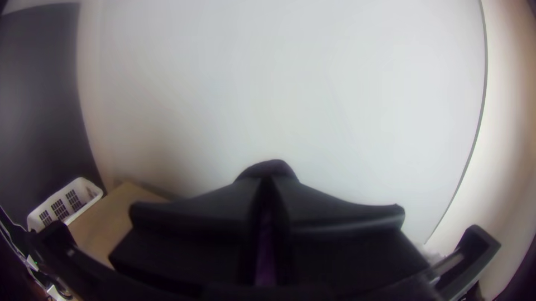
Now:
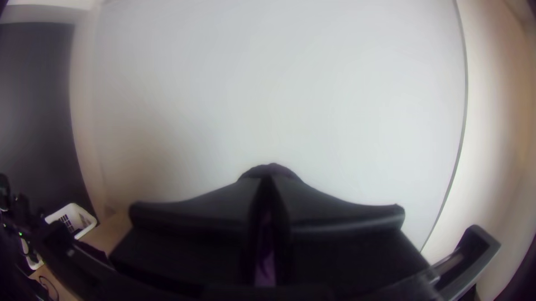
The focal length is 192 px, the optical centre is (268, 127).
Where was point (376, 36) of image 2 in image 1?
out of view
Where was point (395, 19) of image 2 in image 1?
out of view
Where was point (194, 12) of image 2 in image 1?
out of view
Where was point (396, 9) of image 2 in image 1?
out of view
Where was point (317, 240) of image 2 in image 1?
on the gripper
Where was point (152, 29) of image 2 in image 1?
out of view
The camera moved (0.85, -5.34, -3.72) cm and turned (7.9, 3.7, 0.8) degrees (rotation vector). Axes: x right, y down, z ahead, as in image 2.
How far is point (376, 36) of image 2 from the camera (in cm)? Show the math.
Same point in image 1: out of view, so can't triangulate
Depth ≈ 46.5 cm
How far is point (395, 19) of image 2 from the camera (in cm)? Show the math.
Same point in image 1: out of view, so can't triangulate
Depth ≈ 43.7 cm
